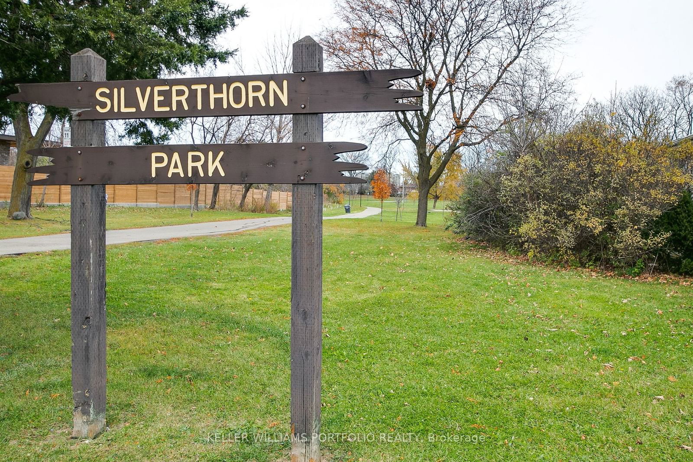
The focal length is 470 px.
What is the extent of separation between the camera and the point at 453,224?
60.5 feet

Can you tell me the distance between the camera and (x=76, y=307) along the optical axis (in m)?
3.59

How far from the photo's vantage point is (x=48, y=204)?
1033 inches

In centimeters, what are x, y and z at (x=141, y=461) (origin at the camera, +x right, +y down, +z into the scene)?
(-142, 159, 326)

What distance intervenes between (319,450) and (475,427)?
1.41 m

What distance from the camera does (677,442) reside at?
3.70 meters

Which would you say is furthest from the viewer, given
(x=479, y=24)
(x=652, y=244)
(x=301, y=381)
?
(x=479, y=24)

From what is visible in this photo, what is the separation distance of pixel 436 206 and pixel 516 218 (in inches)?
2633

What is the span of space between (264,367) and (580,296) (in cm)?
596

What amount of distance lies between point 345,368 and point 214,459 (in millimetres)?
2128

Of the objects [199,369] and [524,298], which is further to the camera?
[524,298]

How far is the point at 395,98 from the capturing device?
121 inches

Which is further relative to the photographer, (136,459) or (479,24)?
(479,24)

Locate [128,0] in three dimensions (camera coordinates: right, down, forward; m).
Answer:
(-3.37, -3.57, 7.31)

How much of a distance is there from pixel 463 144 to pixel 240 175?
21162 mm

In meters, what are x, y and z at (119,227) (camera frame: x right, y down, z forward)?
(-8.80, -0.13, 18.30)

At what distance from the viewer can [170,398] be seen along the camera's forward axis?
14.1ft

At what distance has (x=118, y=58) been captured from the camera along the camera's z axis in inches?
256

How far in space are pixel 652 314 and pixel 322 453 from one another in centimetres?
624

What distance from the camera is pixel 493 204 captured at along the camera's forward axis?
49.4ft

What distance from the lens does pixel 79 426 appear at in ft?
11.7

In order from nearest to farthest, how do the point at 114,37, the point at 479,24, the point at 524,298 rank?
the point at 114,37 < the point at 524,298 < the point at 479,24

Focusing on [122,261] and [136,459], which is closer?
[136,459]
